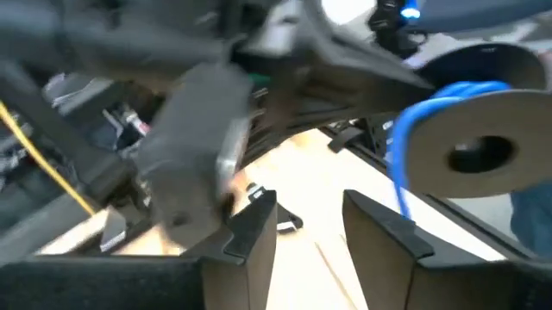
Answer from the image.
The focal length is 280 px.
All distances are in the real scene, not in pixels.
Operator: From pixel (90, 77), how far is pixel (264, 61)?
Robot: 8.2 cm or so.
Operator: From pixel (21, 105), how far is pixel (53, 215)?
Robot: 301.4 cm or so.
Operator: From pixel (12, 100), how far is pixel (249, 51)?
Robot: 40.8 cm or so.
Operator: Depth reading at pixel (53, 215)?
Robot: 265.4 cm, roughly.
